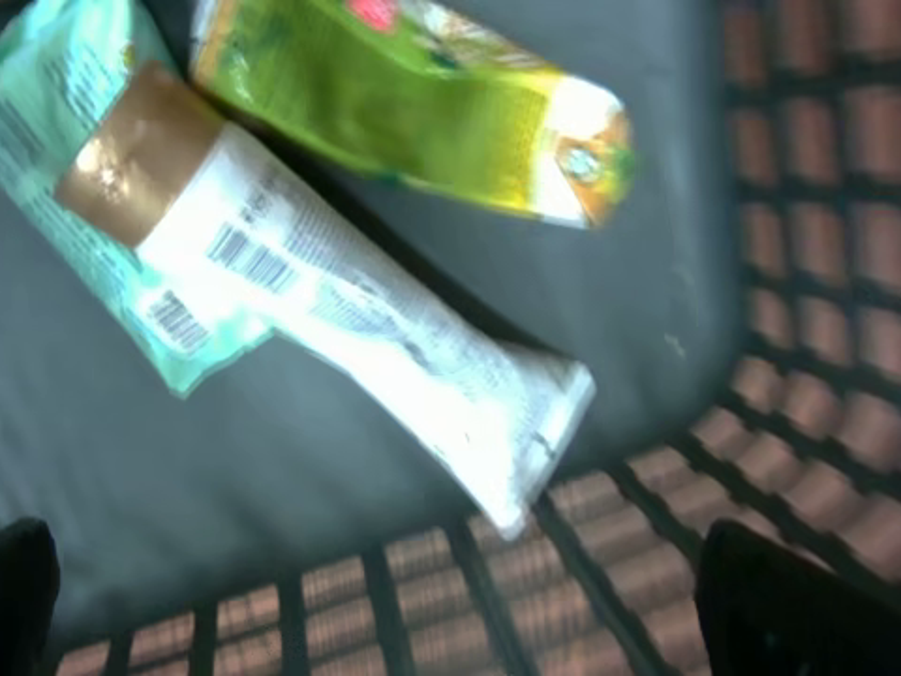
Operator: quick one: does the barcode label @ column 244, row 256 move right or left to get to the pale green plastic wipes pack @ column 23, row 113?
Robot: left
Operator: If the robot picked up the pale green plastic wipes pack @ column 23, row 113, which way would it have to carry it in the image to reach the barcode label @ column 244, row 256, down or up?
Robot: down
Operator: Does a forward translation of 330 mm carry the gripper's fingertips past the point level with the pale green plastic wipes pack @ column 23, row 113? Write 1 for yes and 0 for no.
Robot: 1
